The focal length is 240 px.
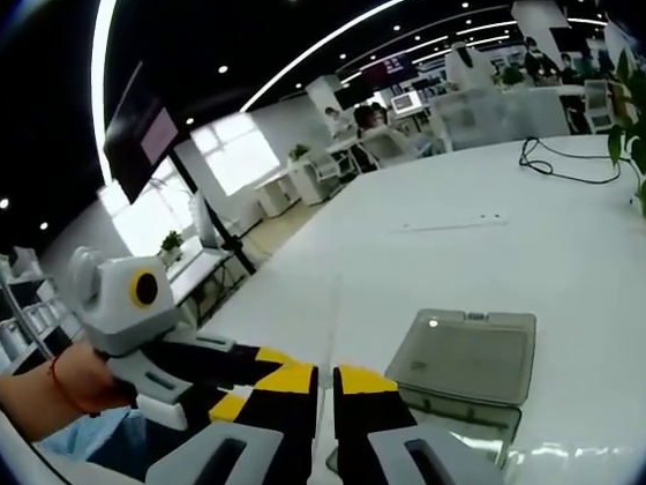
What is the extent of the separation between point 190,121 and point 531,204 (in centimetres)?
576.7

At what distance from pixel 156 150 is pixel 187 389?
823 millimetres

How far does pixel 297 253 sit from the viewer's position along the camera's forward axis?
30.52 inches

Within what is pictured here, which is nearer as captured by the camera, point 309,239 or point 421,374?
point 421,374

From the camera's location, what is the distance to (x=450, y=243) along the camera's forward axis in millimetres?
434

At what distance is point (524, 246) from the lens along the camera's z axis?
0.313m

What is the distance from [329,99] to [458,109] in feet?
15.488

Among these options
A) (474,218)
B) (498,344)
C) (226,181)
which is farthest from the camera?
(226,181)

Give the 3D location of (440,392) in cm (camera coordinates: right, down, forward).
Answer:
(11.4, 14.3, 18.4)

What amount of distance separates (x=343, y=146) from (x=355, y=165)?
375mm

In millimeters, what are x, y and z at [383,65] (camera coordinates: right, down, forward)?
(646, -1949, 2094)

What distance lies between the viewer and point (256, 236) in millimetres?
4517

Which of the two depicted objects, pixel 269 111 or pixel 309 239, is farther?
pixel 269 111

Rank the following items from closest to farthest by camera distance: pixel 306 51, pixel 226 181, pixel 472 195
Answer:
1. pixel 472 195
2. pixel 306 51
3. pixel 226 181

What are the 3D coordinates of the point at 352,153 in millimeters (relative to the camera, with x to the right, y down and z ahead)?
(437, -1351, 3489)

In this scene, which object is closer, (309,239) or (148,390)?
(148,390)

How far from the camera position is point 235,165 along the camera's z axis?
507.4 cm

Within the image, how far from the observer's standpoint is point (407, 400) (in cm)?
22.0

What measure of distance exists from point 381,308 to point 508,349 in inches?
8.85

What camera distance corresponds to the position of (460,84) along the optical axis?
1.496m

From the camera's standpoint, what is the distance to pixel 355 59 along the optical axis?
16.005 ft

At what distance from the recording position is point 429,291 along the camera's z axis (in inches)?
14.30

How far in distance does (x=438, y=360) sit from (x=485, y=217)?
0.353 metres
